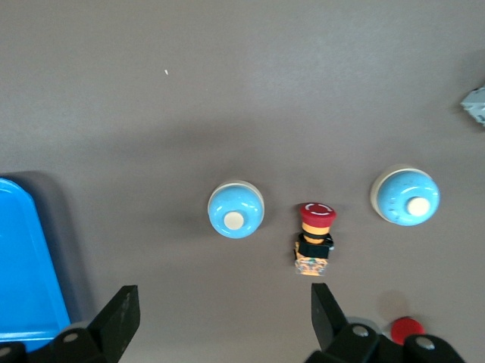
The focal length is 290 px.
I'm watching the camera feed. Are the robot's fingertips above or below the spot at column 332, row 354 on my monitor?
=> above
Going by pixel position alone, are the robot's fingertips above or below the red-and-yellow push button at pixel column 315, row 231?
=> below
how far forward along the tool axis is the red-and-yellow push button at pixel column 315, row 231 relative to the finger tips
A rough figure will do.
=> about 0.15 metres
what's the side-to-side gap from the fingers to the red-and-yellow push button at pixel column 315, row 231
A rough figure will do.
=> right: 0.09 metres
